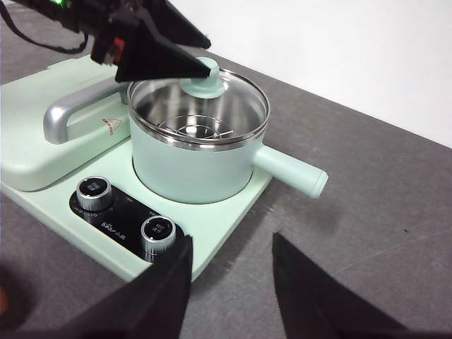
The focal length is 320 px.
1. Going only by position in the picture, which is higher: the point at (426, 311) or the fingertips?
The fingertips.
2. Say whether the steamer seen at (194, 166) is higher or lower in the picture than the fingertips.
Higher.
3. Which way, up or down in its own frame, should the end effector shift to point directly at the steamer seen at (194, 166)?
Down.
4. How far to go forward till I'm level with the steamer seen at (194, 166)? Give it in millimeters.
198 mm.
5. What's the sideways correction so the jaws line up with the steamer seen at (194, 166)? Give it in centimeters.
Left: 3.8 cm.
